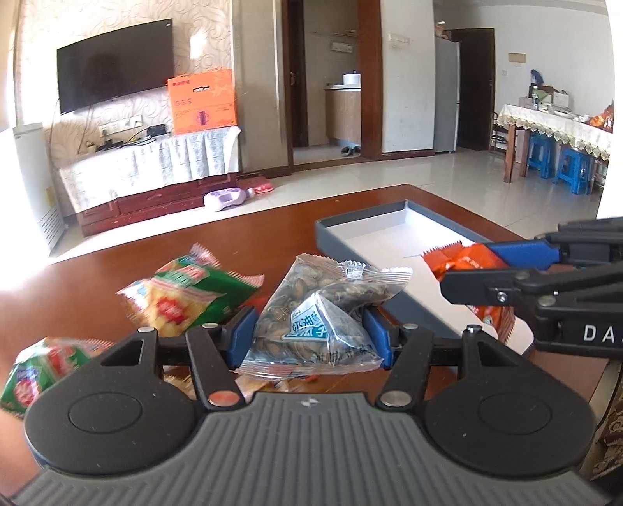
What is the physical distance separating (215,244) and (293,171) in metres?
2.166

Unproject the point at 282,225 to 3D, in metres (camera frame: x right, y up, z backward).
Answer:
(-0.049, 0.031, -0.492)

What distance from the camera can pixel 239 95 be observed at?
1.988m

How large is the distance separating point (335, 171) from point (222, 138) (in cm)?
112.5

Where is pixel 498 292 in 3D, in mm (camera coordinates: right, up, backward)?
(85, -22, -112)

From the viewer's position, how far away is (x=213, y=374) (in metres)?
0.071

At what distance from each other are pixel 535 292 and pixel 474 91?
16.528ft

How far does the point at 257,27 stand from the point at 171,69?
0.743 metres

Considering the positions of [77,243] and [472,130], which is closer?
[77,243]

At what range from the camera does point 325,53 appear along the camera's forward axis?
3286 millimetres

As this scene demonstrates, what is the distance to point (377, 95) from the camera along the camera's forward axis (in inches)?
101.01

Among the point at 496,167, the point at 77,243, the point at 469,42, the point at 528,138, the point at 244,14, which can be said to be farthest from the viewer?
the point at 469,42

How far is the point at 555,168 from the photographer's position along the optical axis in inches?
104.42

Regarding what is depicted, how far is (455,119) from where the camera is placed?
3.199 m

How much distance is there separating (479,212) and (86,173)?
2.555 m

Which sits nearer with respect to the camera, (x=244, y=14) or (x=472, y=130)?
(x=244, y=14)

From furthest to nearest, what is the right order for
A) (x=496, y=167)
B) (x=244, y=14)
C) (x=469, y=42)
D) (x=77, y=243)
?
(x=469, y=42), (x=496, y=167), (x=244, y=14), (x=77, y=243)

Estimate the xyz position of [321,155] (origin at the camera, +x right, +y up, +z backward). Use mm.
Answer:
(107, 964, -3085)

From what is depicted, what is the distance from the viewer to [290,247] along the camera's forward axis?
16.86 inches

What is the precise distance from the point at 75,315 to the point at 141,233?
1.460 meters

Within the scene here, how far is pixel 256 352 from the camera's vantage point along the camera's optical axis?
130mm

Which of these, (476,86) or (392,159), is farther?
(476,86)

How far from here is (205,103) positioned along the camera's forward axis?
1.563 metres
